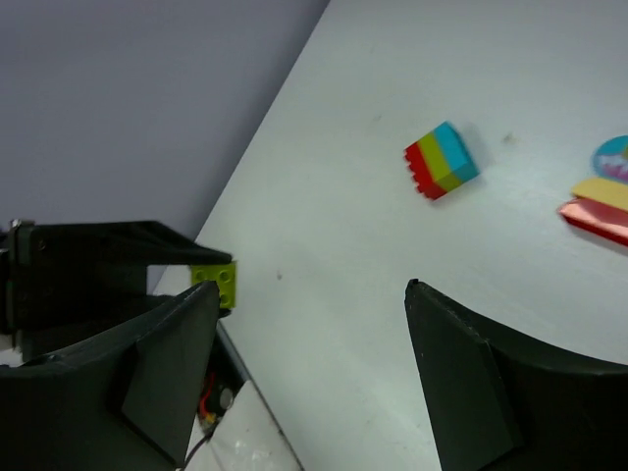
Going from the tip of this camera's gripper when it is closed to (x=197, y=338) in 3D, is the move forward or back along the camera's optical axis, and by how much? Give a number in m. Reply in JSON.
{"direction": "back", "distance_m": 0.026}

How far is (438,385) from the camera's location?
11.0 centimetres

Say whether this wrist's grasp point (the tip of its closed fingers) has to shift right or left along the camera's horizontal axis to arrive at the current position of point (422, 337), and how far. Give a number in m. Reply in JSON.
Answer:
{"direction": "right", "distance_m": 0.036}

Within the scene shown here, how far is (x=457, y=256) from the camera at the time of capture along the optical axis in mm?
404

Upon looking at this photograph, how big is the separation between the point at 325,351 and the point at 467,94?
35.7 cm

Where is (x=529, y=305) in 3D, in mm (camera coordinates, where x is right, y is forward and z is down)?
(196, 343, 64)

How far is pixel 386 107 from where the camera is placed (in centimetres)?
54.2

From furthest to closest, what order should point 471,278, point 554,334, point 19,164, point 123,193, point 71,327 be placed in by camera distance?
point 123,193 > point 19,164 > point 471,278 > point 554,334 > point 71,327

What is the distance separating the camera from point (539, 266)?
347 mm

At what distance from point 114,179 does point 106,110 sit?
0.415 ft

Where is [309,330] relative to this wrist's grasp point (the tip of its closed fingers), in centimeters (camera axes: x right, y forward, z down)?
(-0.1, 36.7, 10.7)

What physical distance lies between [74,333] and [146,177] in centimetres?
58.0

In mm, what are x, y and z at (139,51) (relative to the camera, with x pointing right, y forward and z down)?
(-291, 652, -311)

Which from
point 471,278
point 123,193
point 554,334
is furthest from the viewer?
point 123,193

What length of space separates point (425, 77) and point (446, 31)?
0.216ft

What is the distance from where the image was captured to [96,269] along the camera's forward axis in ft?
0.847

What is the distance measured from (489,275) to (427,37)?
0.347 meters

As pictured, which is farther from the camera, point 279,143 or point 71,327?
point 279,143

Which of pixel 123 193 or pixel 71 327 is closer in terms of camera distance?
pixel 71 327

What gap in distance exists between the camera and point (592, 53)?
37.1 centimetres

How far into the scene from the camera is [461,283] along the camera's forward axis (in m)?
0.392

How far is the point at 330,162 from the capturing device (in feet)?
1.936

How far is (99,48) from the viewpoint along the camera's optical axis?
621mm

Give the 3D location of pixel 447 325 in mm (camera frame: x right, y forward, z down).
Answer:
(36, 100, 24)

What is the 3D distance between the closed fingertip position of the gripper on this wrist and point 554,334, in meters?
0.278

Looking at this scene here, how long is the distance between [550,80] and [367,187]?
23.4 cm

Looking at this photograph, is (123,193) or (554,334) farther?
(123,193)
